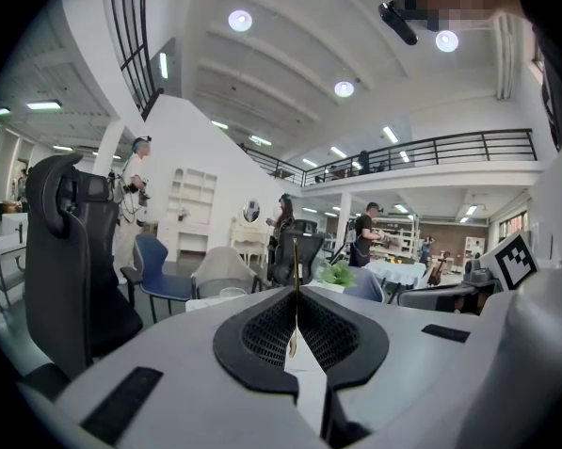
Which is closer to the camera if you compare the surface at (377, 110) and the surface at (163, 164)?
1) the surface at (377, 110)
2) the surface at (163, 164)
2)
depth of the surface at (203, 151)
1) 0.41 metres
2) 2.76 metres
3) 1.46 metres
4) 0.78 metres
2)
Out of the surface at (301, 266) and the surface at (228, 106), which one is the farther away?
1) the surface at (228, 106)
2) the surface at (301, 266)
1)
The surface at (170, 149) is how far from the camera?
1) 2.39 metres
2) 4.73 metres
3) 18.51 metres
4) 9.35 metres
1)
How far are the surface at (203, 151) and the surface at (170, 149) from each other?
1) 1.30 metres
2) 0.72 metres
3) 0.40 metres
2)
